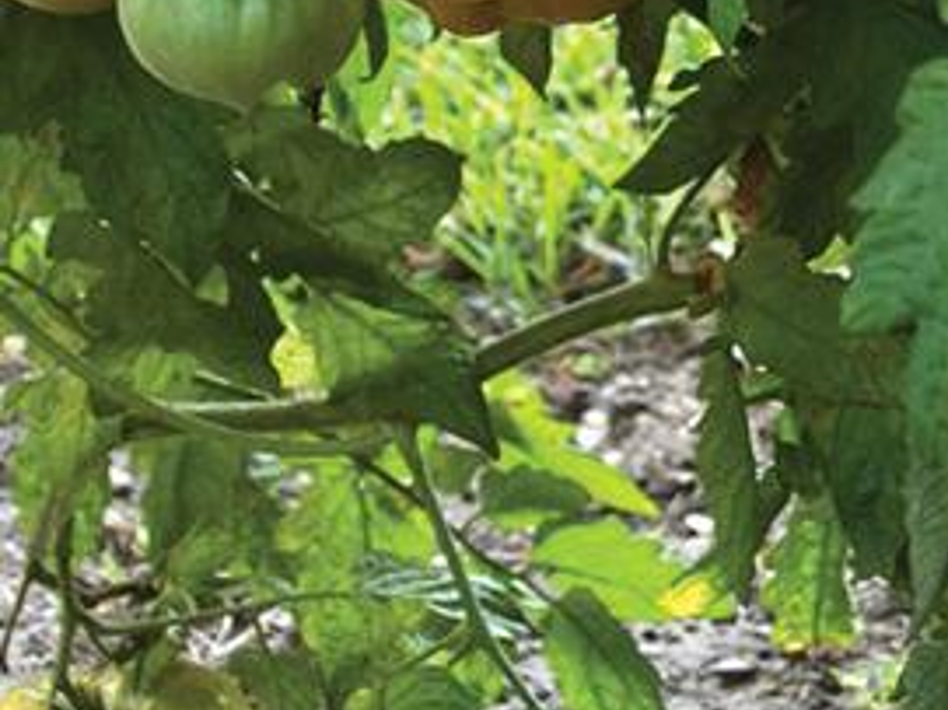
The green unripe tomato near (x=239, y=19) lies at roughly 1.07 meters from the camera.
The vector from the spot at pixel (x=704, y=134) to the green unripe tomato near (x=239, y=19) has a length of 0.26 meters.
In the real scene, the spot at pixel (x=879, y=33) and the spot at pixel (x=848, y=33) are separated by 0.01 meters, point to point.
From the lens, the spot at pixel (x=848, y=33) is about 1.23 meters away.
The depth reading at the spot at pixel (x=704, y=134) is 1.31 meters.
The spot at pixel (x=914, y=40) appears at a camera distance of 1.22 meters.
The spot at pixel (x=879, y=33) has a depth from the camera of 1.23 meters.
